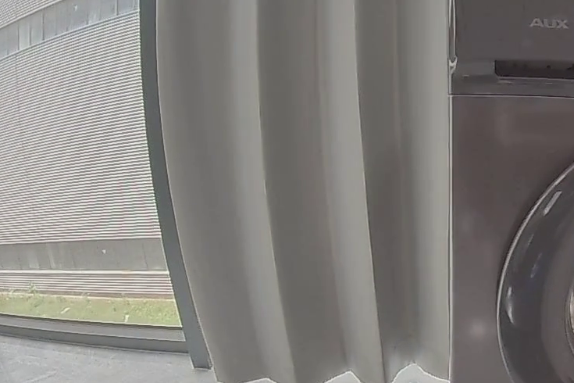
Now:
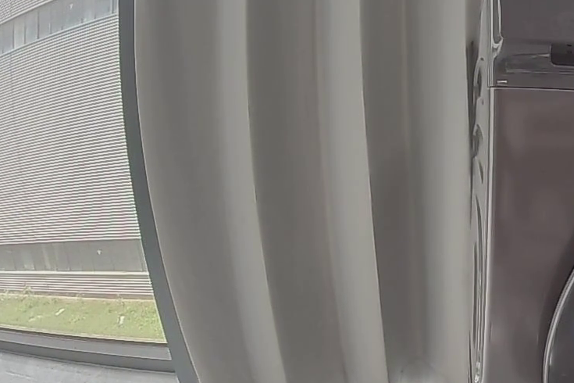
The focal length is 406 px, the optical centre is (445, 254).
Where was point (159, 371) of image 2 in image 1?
[173, 352]
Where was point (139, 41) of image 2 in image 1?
[160, 50]
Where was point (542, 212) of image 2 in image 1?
[492, 193]
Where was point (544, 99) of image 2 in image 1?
[491, 104]
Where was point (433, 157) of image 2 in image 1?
[420, 153]
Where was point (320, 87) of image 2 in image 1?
[321, 92]
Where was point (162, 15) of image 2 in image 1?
[180, 27]
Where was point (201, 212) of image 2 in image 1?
[216, 203]
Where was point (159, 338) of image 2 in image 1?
[173, 321]
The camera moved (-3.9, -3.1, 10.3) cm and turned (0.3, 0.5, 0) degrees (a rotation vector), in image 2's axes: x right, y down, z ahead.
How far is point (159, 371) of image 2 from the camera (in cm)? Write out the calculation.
Match in image 1: (173, 352)
Lens distortion: too large to triangulate
Depth: about 108.5 cm
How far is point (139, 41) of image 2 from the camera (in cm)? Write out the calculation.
Match in image 1: (160, 50)
Lens distortion: too large to triangulate
Depth: about 62.3 cm
